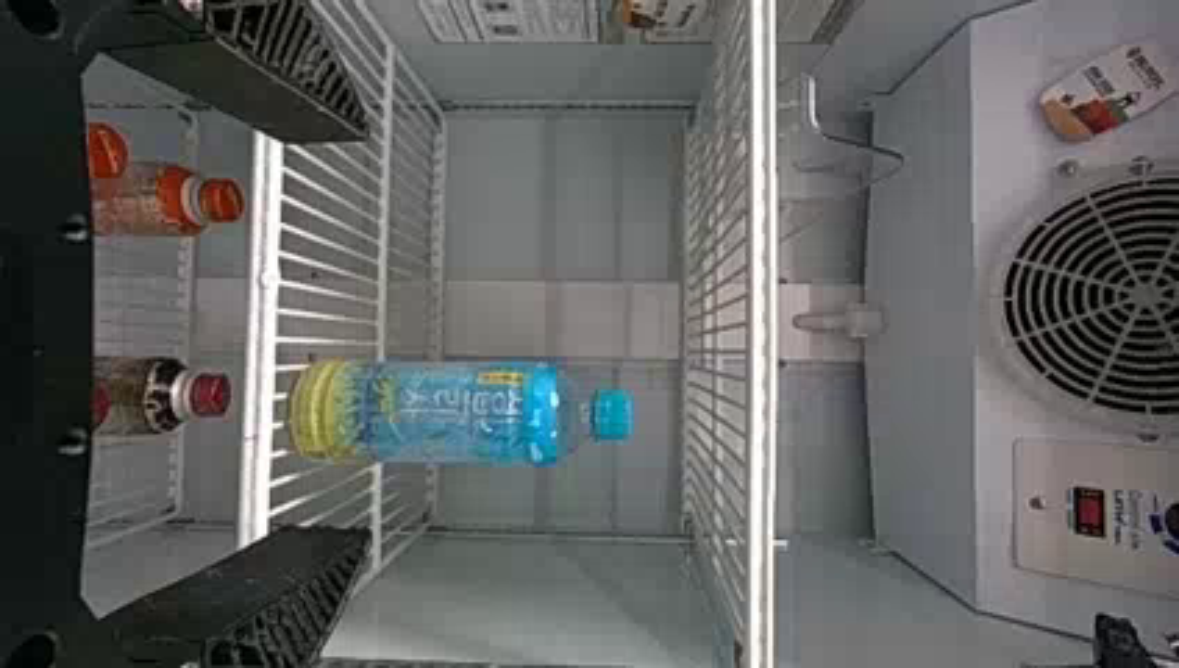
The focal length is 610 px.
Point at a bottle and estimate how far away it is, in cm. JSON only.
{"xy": [493, 413], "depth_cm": 35.8}
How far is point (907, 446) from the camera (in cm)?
56.4
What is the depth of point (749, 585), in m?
0.326
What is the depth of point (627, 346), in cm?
66.4
